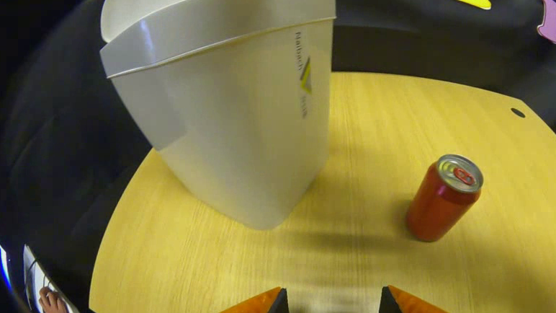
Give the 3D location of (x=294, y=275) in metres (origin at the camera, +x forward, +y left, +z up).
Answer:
(0.221, -0.012, -0.146)

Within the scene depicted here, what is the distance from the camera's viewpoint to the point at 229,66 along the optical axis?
13.6 centimetres

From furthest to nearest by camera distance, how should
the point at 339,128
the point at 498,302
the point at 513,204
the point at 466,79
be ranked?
the point at 466,79
the point at 339,128
the point at 513,204
the point at 498,302

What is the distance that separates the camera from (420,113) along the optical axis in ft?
1.369

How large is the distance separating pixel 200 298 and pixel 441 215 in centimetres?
29.0

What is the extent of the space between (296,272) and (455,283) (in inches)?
7.49

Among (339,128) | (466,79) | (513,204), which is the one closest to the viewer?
(513,204)

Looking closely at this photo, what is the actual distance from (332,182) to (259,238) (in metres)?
0.132

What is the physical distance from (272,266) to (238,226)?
77 millimetres

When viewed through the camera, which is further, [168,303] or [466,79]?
[466,79]

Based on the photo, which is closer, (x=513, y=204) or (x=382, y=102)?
(x=513, y=204)

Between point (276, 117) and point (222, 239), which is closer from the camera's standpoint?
point (276, 117)

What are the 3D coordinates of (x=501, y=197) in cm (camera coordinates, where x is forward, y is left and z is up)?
(22.4, -33.7, -5.3)

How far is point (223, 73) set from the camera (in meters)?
0.138

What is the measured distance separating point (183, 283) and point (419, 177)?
372 millimetres

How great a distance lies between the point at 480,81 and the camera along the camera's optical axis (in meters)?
0.474

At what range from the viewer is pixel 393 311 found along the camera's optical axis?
0.088 m

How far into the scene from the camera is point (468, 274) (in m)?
0.164

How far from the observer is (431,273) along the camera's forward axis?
7.15 inches

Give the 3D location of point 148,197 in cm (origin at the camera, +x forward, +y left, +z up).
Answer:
(35.8, 23.4, -6.6)

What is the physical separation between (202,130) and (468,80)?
0.722 m

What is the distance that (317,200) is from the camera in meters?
0.293

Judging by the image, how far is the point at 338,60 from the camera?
0.560 meters
